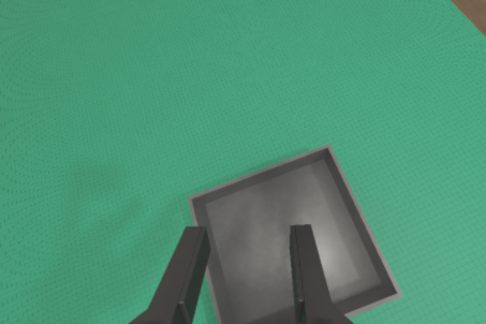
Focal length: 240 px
How long is a straight line from the fingertips to the bin seen at column 262, row 249?
26.6 cm

Is the spot at column 480, row 194 left or right of the robot hand?
right

What's the approach distance from the fingertips to the spot at column 381, row 173?
23.6 cm

